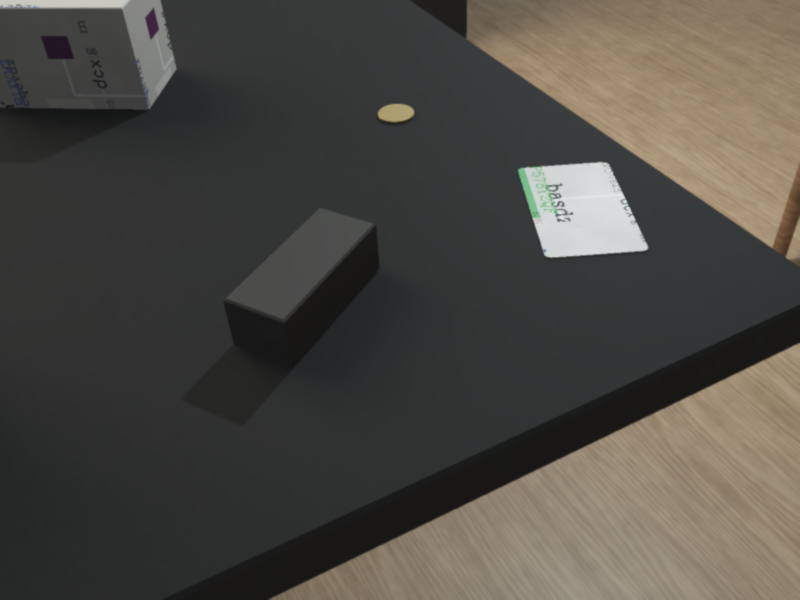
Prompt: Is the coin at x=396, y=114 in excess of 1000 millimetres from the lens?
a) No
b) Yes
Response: a

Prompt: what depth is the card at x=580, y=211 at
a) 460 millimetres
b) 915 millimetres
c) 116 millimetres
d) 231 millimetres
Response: a

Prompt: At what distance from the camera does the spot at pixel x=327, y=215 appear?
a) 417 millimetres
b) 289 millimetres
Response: a

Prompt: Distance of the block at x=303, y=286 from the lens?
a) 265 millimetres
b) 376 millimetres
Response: b

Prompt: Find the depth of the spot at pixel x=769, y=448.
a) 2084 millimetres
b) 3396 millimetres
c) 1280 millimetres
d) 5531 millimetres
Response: c

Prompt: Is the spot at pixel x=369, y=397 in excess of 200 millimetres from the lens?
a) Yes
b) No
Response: a

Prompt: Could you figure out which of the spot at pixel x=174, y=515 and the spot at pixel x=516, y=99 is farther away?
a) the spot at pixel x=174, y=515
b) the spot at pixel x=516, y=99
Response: b

